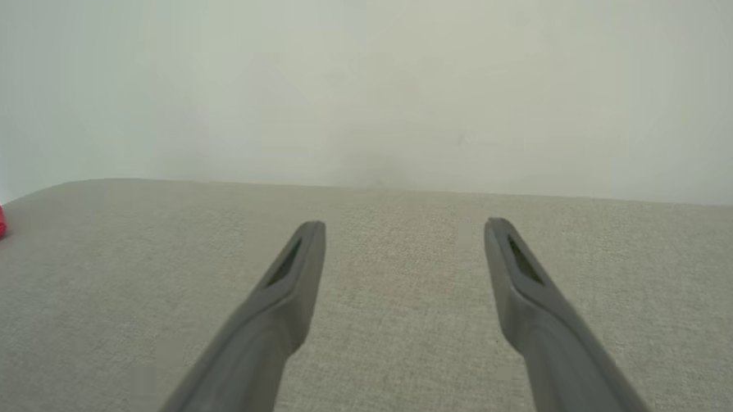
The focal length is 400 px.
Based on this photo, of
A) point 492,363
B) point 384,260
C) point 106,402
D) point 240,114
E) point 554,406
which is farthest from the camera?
point 240,114

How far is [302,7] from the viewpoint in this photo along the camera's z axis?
0.52 meters

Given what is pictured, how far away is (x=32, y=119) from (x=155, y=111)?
333mm

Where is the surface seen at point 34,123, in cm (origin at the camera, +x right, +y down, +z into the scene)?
(-63.9, -16.0, 84.7)

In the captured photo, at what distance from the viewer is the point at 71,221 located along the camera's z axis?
1.448ft

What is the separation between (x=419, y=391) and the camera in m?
0.18

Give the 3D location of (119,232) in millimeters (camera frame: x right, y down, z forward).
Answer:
(-224, 24, 393)

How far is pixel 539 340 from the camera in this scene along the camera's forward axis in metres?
0.07

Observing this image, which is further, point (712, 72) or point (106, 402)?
point (712, 72)

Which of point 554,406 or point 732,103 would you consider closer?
point 554,406

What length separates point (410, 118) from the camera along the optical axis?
52.4 cm

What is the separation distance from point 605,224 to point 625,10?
24.7cm

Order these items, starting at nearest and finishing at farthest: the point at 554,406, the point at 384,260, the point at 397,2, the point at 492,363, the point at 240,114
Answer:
the point at 554,406, the point at 492,363, the point at 384,260, the point at 397,2, the point at 240,114

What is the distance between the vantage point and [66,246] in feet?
1.26

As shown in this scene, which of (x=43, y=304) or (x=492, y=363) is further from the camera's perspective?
(x=43, y=304)

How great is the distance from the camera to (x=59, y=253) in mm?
371

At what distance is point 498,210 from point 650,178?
0.817 ft

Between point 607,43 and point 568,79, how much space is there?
5.1 centimetres

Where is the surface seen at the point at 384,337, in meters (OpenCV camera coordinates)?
(0.010, 0.071, 0.216)

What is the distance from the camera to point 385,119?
0.54 metres

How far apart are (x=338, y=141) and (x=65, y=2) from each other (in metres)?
0.49

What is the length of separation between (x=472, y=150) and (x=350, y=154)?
176 mm

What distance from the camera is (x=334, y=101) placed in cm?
55.9
